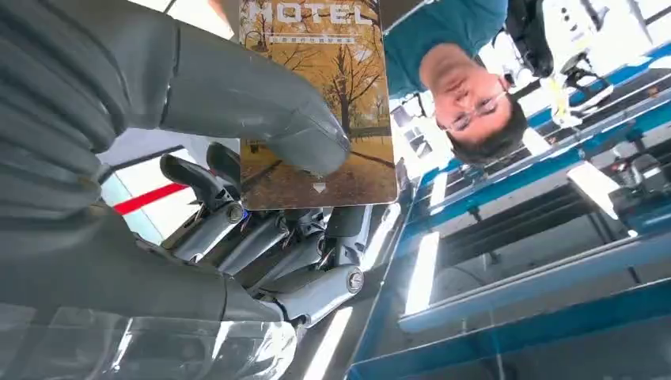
distance camera the surface at 555,75
(in meters) Tell me briefly. -> About 1.99 metres from the camera.
What's the depth to the surface at 496,359? (in meters) Tell me briefly. -> About 2.29 metres.
Estimate the camera's range to the surface at 547,18. (in meters) Tell me briefly. -> Approximately 1.86 metres.
Give me the range from the camera to the surface at 625,251. (in meters) Answer in a sentence. -> The surface at 625,251 sits about 2.18 metres away.
Give the depth of the surface at 644,304 relative to the camera. (in meters) Tell me briefly. -> Approximately 1.97 metres.
How far does the surface at 525,43 lie from the point of view of this shot? (in meters) Tell me briefly. -> 1.98 metres from the camera.
